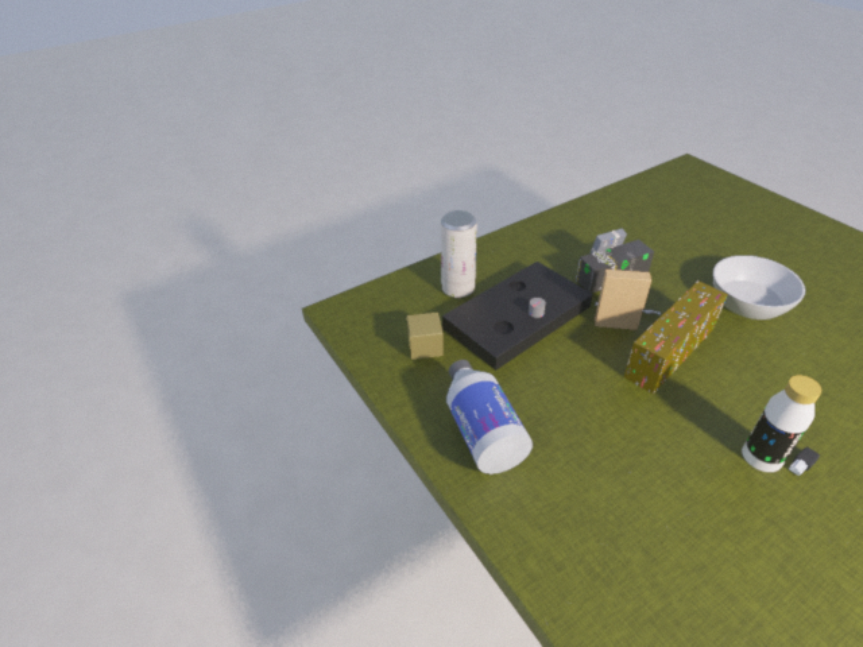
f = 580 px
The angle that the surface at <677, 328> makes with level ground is 0°.
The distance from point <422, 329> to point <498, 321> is 5 inches.
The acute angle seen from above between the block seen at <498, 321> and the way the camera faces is 52°.
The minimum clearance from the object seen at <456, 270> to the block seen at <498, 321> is 1 inch.
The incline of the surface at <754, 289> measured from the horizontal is 2°.
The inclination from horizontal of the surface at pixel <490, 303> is 0°.
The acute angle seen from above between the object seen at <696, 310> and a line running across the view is 45°.
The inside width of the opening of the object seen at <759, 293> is 5 inches.
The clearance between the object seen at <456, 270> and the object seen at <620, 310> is 8 inches.
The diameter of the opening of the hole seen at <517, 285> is 1 inch.
